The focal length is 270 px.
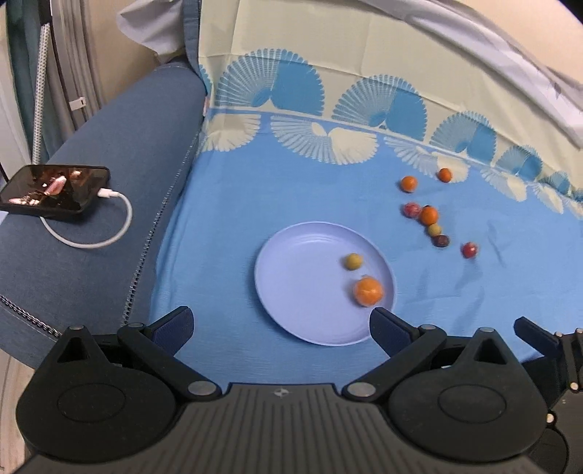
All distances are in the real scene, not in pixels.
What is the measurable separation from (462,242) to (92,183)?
609mm

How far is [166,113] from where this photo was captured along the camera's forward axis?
40.9 centimetres

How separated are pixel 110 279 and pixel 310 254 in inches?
10.83

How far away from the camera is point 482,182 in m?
0.61

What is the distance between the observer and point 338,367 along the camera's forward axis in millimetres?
304

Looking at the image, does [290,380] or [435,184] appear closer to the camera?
[290,380]

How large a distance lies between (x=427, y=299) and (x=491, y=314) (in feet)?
0.46

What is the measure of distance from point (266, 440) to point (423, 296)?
0.40 meters

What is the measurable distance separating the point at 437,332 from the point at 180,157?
1.564ft

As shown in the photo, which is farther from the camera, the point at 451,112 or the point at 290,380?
the point at 451,112

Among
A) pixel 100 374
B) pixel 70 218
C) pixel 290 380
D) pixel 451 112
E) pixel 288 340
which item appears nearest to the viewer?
pixel 100 374

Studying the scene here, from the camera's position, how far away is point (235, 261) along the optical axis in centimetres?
38.8

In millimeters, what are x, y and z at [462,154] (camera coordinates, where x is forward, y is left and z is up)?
(672, -554, 277)

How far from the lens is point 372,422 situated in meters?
0.05

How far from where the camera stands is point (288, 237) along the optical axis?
0.41 metres

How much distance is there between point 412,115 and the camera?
0.61 meters

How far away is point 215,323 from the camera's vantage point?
324mm

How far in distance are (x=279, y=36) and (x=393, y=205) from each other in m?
0.46

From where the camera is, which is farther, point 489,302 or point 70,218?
point 489,302

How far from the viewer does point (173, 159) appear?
422 mm

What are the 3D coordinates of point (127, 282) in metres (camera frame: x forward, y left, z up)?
(0.278, 0.182, -0.045)

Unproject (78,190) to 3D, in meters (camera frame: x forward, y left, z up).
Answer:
(0.220, 0.215, 0.055)

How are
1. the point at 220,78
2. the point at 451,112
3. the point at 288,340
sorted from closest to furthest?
the point at 288,340
the point at 220,78
the point at 451,112
